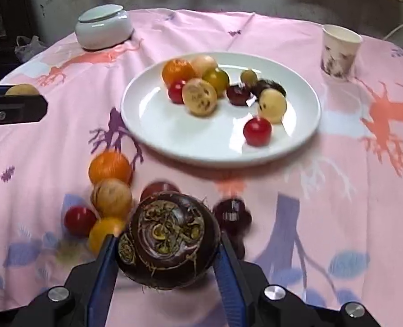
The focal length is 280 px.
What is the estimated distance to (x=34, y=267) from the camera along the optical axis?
211mm

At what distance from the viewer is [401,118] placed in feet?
1.08

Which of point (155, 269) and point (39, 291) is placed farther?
point (39, 291)

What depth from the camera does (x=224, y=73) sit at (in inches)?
14.49

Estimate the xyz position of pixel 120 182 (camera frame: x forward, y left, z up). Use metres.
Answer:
(0.247, 0.075, -0.017)

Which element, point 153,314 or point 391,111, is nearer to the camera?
point 153,314

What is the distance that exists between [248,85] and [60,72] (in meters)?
0.39

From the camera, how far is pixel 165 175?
28.9 cm

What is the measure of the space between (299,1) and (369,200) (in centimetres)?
101.2

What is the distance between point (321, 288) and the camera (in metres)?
0.20

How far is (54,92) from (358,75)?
1.820ft

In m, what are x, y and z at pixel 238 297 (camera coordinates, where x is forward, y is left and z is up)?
(0.077, -0.012, -0.041)

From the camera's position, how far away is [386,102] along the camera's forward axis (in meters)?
0.36

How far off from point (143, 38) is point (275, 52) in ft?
0.95

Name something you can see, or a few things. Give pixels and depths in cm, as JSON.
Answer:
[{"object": "dark round fruit", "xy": [170, 241], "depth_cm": 10.2}]

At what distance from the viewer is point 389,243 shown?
0.707ft

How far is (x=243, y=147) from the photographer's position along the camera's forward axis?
1.023 ft

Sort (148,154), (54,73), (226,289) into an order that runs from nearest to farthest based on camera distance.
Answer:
(226,289) → (148,154) → (54,73)
